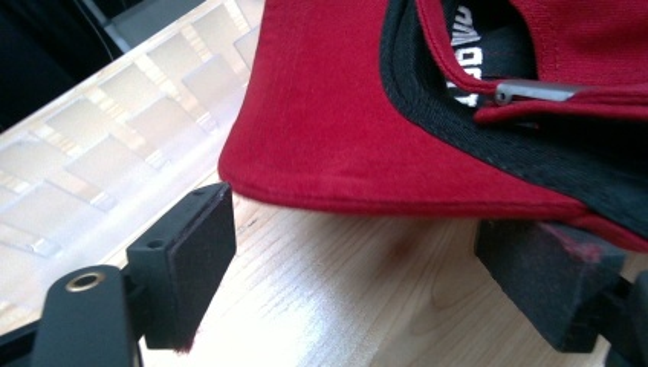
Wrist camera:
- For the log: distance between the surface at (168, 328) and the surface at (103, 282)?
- about 17mm
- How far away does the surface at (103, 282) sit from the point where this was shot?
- about 63mm
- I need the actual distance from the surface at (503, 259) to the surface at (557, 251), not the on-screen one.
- about 18mm
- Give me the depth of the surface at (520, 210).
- about 76mm
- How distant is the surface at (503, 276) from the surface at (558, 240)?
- about 22mm
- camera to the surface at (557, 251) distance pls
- about 71mm
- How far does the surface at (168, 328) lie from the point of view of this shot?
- about 71mm
